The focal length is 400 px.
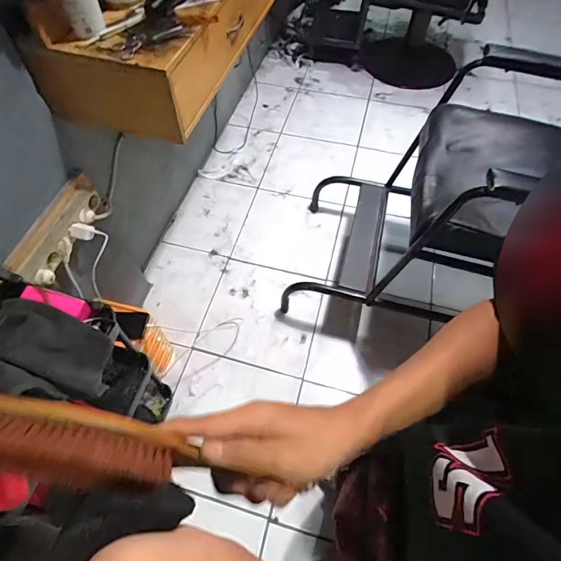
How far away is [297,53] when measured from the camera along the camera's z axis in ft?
6.990

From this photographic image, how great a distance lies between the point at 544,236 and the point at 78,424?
0.972 metres

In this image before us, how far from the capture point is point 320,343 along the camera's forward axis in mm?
1412

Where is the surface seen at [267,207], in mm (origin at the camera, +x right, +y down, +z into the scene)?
(-58, -316, 1697)

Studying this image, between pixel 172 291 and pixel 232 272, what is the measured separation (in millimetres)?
246

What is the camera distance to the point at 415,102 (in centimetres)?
203.2

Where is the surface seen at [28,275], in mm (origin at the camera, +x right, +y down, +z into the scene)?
(-528, -12, 833)

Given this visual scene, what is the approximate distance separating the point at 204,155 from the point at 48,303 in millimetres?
1207

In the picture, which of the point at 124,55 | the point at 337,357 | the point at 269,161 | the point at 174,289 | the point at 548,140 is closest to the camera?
the point at 124,55

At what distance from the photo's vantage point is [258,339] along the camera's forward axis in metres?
1.420

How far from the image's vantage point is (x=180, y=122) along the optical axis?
2.802 ft

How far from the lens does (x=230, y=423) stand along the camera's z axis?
0.314 meters

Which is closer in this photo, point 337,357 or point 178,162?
point 337,357

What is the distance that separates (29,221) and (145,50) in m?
0.434

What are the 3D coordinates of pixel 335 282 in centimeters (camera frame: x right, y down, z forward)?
(20.5, 0.5, 149.5)

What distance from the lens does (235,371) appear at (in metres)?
1.368

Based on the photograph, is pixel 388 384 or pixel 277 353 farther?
pixel 277 353

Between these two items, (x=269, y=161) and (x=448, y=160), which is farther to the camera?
(x=269, y=161)

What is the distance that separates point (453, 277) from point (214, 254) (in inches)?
35.02

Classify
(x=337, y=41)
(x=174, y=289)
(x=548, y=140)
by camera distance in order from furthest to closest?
(x=337, y=41)
(x=174, y=289)
(x=548, y=140)

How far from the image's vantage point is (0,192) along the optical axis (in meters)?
0.779

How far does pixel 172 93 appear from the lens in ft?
2.549

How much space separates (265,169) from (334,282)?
667mm
